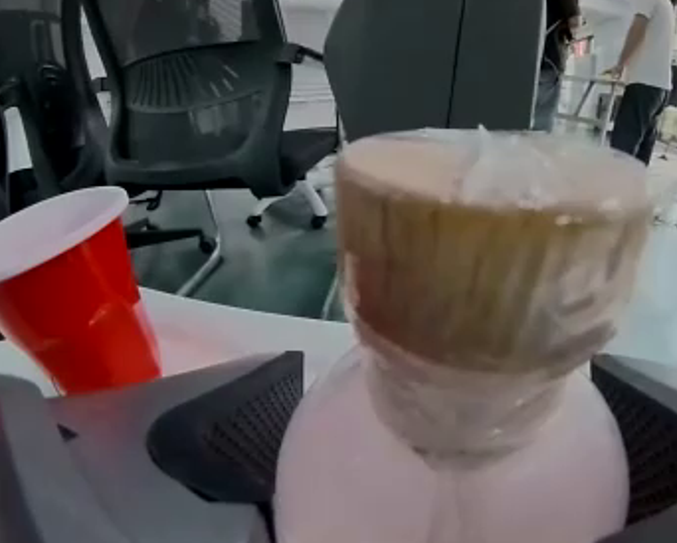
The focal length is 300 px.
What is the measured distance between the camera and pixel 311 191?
1.314 metres

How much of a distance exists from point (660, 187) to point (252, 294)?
97.20 inches

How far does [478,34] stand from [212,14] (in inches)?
18.50

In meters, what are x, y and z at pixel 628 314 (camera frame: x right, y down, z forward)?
(0.813, 0.175, 0.613)

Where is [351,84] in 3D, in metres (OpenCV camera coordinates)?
(0.004, -0.321, 0.468)

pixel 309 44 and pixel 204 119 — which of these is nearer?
pixel 204 119

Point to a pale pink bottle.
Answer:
(474, 278)

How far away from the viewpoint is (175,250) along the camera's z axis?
49.79 inches

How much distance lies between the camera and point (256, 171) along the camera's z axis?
1.807ft

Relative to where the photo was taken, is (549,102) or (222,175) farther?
(549,102)

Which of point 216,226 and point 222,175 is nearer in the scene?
point 222,175

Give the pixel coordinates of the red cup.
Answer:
(68,286)

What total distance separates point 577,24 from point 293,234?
1.856m

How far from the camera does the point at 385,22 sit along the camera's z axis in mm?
372

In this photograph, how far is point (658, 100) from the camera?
795mm

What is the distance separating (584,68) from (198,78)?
225.70 inches

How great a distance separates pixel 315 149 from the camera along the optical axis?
0.704 meters

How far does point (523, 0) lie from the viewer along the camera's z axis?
11.58 inches

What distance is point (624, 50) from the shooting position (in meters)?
0.811
